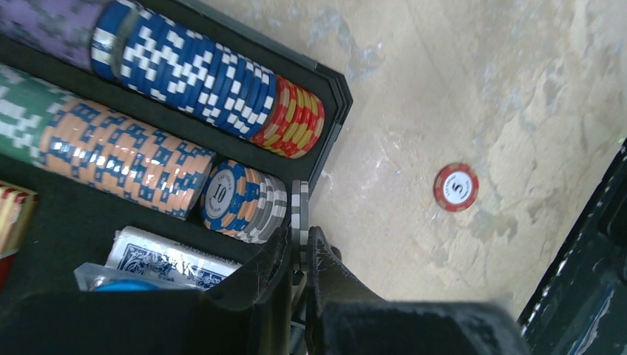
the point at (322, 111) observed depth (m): 0.171
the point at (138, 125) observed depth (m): 0.153
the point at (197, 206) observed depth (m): 0.170
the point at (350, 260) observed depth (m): 0.247
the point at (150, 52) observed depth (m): 0.142
